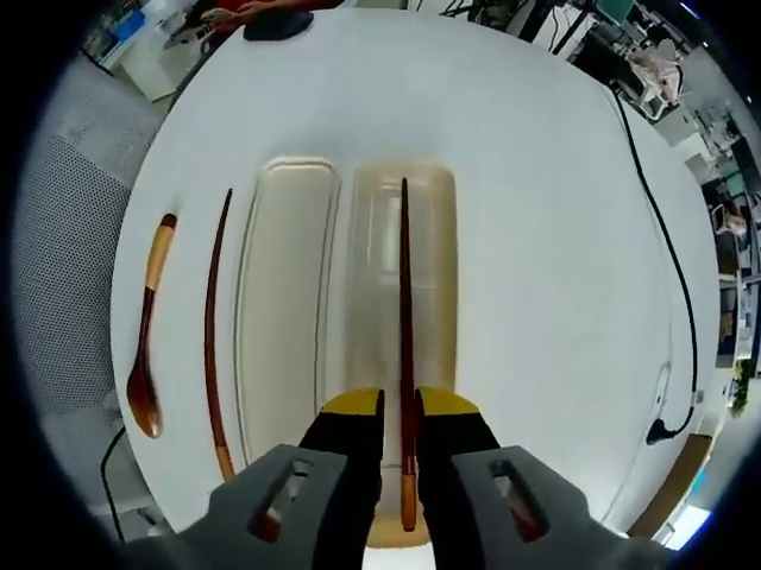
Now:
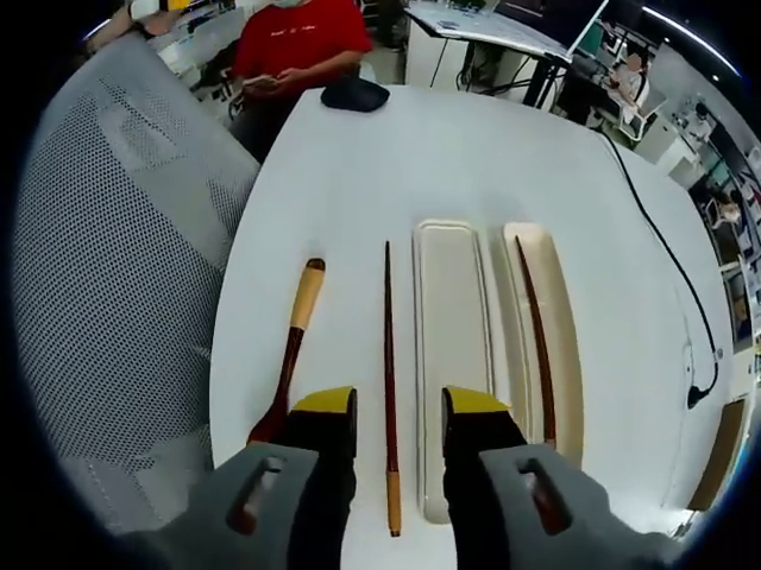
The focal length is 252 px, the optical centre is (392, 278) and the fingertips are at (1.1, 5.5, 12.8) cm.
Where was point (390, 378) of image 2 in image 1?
[210, 349]
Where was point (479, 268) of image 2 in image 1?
[331, 221]
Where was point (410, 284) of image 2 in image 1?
[240, 240]
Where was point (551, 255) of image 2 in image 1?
[446, 208]
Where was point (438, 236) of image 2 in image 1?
[288, 179]
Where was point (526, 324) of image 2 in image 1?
[386, 303]
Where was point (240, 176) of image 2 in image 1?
[146, 131]
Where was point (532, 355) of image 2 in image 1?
[389, 343]
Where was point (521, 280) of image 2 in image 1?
[394, 242]
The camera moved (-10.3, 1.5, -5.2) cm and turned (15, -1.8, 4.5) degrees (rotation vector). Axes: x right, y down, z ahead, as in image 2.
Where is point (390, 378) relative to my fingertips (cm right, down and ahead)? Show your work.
Match in image 1: (210, 349)
Lens distortion: too large to triangulate
Depth ≈ 16.1 cm
Right of the camera ≈ -0.2 cm
Down from the camera ≈ 6.8 cm
Offset = (right, down, depth) − fingertips = (-0.2, 6.8, 16.1) − (1.1, 5.5, 12.8) = (-1.3, 1.3, 3.3) cm
Would closing now pinch that exact spot? no
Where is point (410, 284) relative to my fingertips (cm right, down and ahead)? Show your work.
Match in image 1: (240, 240)
Lens distortion: too large to triangulate
Depth ≈ 18.9 cm
Right of the camera = (x − centre x) × depth ÷ focal length = (410 − 392) × 18.9 ÷ 252 = 1.3 cm
Down from the camera = (y − centre y) × depth ÷ focal length = (284 − 278) × 18.9 ÷ 252 = 0.4 cm
Offset = (right, down, depth) − fingertips = (1.3, 0.4, 18.9) − (1.1, 5.5, 12.8) = (0.2, -5.1, 6.1) cm
Would closing now pinch that exact spot? no
